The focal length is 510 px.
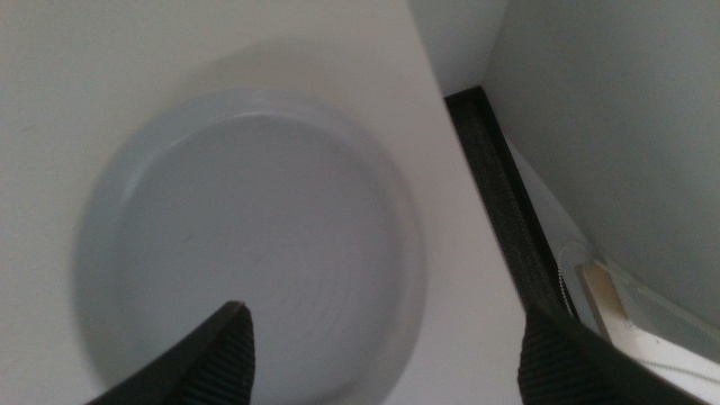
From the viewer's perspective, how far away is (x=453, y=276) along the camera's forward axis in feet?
0.856

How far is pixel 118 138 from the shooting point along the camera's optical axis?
29.2cm

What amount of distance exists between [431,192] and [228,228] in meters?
0.111

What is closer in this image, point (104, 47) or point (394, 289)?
point (394, 289)

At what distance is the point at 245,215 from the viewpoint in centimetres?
27.8

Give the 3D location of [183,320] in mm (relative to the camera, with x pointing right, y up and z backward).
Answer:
(-96, -64, -278)

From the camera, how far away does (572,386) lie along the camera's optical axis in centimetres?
9.2

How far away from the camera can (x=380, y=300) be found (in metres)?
0.264

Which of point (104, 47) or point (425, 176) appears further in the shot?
point (104, 47)

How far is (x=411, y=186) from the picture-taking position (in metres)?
0.267

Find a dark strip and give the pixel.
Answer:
(507, 192)

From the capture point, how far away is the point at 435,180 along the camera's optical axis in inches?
10.48

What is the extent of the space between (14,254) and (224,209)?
0.128 metres

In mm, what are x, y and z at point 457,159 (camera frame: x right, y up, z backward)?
(51, 22, -266)

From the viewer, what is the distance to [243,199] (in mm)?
279

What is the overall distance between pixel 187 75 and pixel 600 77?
0.386 m

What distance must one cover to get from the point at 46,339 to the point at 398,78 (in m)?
0.243

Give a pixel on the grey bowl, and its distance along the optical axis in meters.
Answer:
(249, 235), 0.277 meters

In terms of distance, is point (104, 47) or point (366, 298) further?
point (104, 47)
